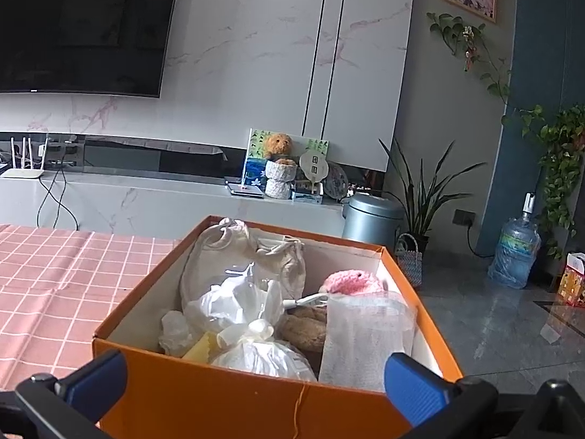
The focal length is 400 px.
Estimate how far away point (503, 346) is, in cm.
137.7
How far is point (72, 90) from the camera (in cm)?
152.9
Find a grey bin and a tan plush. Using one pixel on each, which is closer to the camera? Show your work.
Grey bin: at (372, 221), depth ≈ 157.3 cm
Tan plush: at (277, 143), depth ≈ 175.9 cm
Compare the depths: 157.3 < 175.9
Closer to the camera: grey bin
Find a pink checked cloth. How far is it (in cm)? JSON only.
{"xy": [32, 291], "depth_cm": 44.8}
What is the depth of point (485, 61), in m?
1.840
